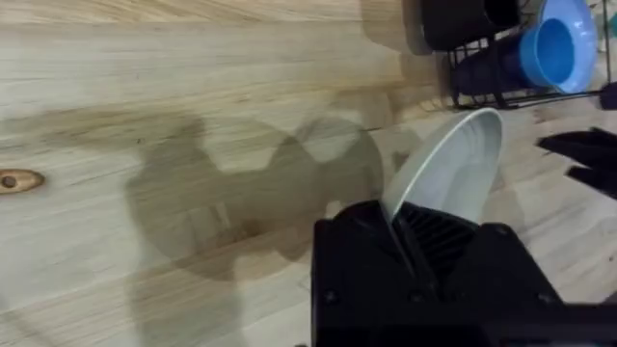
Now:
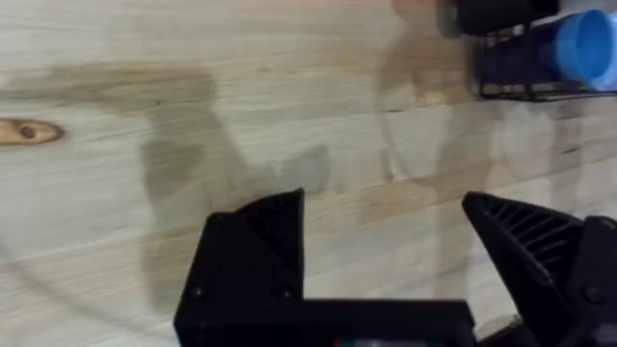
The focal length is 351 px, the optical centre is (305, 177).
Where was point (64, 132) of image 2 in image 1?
[44, 178]
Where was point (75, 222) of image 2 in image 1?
[60, 268]
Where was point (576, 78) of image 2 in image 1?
[544, 84]
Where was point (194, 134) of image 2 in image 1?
[176, 169]
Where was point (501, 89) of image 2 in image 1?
[475, 99]
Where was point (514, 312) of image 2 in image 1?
hidden
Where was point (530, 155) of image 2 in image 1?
[512, 160]
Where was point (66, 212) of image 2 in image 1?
[50, 259]
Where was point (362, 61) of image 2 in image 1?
[337, 84]
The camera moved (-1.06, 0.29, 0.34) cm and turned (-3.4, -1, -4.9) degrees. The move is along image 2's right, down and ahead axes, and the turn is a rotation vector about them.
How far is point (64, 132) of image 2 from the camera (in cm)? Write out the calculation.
In image 1: (44, 178)
Lens distortion: small
Without the rotation = (44, 178) rotated by (3.4, 1, 4.9) degrees = (54, 135)
Parallax in x = 54 - 64 = -10 px
Pixels from centre = 54 - 305 = -251 px
Depth = (focal length · move right - pixels from centre · move ahead) / parallax = (351 · (-1.06) - (-251) · 0.34) / (-10) = (-372.06 - (-85.34)) / (-10) = -286.72 / (-10) = 28.7 cm
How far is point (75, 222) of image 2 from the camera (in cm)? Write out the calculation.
In image 1: (60, 268)
Lens distortion: small
Without the rotation = (60, 268) rotated by (3.4, 1, 4.9) degrees = (66, 225)
Parallax in x = 66 - 75 = -9 px, too small to triangulate
Depth by eye ≈ 30.3 cm
